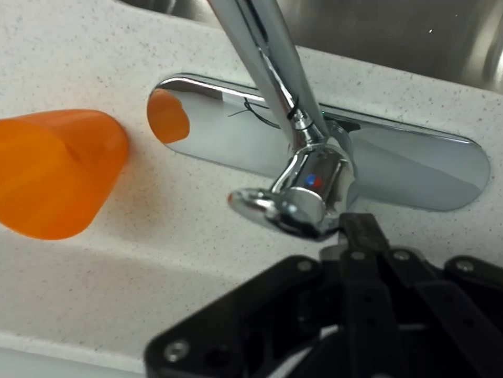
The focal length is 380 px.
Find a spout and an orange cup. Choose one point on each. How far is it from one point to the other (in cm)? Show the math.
Spout: pixel (272, 63), depth ~ 18.2 cm
Orange cup: pixel (47, 173), depth ~ 26.8 cm
Gap across the image ~ 16.6 cm
Depth gap = 26.8 - 18.2 = 8.6 cm
Distance = sqrt(gap across the image**2 + depth gap**2) = sqrt(16.6**2 + 8.6**2) = 18.7 cm
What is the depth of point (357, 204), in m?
0.307
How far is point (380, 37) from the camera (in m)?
0.381
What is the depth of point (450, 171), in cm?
28.6
